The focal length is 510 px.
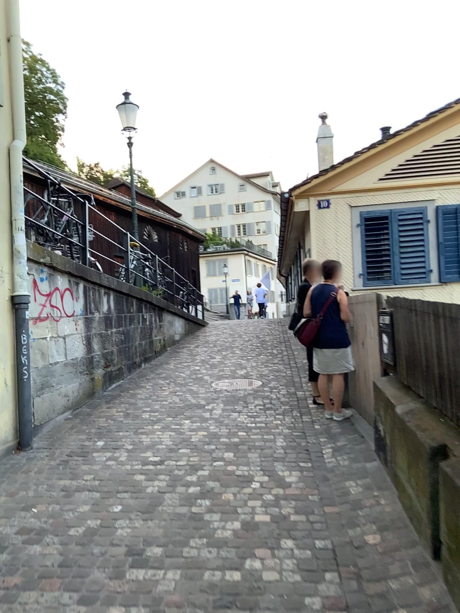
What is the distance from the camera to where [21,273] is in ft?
14.9

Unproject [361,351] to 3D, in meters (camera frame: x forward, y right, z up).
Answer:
(4.52, 1.18, -0.46)

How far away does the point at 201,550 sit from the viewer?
8.91 feet

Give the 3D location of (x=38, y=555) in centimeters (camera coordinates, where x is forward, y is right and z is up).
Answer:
(269, -101, -135)

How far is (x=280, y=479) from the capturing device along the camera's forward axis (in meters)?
3.63

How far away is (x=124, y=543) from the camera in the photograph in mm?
2803

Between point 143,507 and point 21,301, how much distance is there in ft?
7.44

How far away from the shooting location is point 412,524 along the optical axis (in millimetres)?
2770

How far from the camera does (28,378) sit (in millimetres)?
4664

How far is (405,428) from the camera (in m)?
2.83

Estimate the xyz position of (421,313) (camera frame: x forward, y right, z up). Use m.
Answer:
(2.88, 1.09, -0.08)

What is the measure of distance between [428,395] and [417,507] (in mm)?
611

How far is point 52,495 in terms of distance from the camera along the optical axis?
3439 mm

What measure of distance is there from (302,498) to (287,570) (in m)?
0.80

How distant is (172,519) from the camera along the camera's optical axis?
3.06 m
